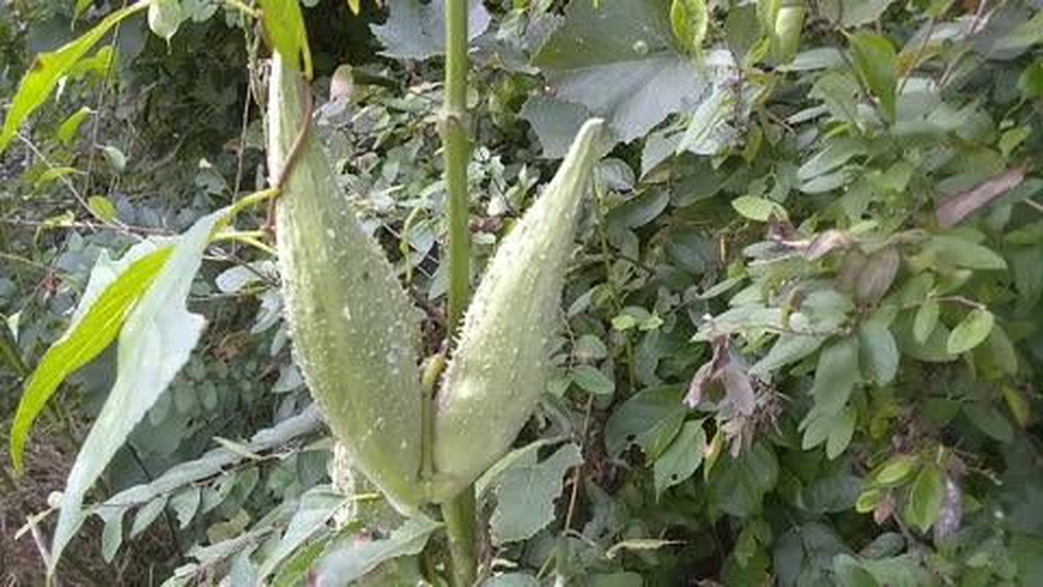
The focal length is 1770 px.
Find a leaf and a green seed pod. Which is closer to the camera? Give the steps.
Leaf: at (137, 370), depth: about 33.2 cm
Green seed pod: at (346, 307), depth: about 39.2 cm
Comparison: 33.2 < 39.2
Answer: leaf
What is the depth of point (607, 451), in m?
0.571
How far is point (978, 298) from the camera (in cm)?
41.9
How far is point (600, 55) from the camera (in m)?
0.530
